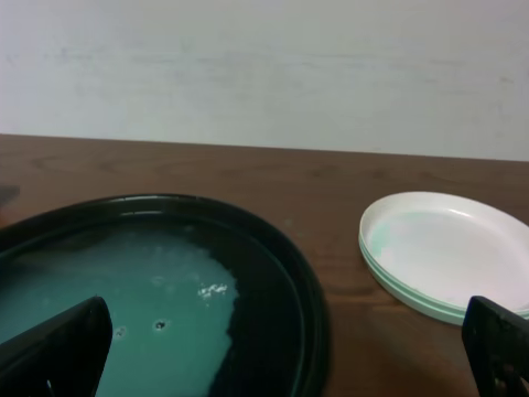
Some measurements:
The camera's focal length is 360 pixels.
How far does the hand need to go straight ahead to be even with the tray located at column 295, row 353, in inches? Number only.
5
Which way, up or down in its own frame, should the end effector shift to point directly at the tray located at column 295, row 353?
down
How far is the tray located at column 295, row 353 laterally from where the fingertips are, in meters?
0.01 to the right
